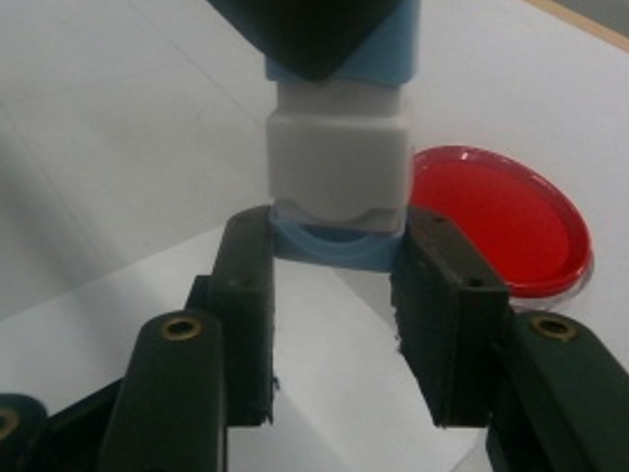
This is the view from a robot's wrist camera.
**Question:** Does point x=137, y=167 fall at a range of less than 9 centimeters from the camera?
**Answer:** Nope

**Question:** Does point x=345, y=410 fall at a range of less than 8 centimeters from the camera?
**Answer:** Nope

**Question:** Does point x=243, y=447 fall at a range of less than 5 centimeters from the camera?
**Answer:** Nope

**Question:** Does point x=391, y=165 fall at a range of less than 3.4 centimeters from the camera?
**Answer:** Nope

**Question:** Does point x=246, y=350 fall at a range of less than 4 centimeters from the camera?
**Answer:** Nope

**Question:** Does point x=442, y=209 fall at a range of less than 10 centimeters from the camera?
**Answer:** Nope

